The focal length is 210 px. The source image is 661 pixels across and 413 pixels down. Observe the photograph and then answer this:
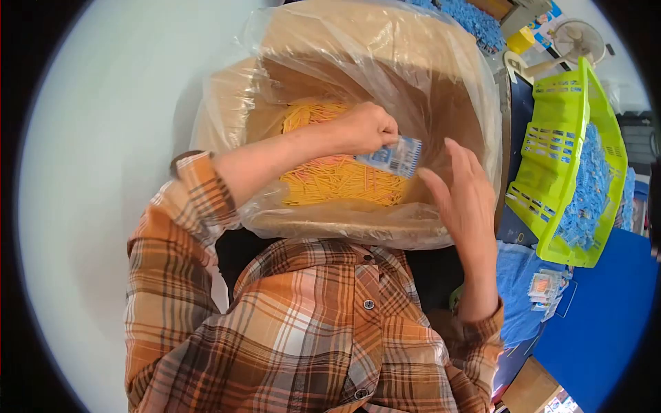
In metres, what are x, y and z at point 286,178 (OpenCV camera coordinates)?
(-0.140, -0.075, 0.497)

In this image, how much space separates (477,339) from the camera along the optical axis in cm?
22.4

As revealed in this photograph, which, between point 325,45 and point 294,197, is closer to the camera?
point 325,45

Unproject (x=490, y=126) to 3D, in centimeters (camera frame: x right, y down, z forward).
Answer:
(21.3, -12.0, 23.6)

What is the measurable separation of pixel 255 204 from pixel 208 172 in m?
0.12

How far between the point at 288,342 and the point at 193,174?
18.2cm

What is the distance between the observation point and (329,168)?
49.7 centimetres

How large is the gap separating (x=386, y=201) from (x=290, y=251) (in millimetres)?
288

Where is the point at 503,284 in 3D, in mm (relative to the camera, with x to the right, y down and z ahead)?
(371, 176, 368)

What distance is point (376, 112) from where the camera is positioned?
25.1cm

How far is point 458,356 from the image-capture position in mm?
243

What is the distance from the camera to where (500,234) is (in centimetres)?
34.9

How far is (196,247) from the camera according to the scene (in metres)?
0.17

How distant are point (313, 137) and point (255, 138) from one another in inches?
4.85

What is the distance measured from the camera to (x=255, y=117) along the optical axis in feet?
0.90

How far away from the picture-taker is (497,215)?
327 mm

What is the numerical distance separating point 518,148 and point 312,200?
1.594 feet

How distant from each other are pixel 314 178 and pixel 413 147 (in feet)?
0.86

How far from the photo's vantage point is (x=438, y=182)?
9.44 inches
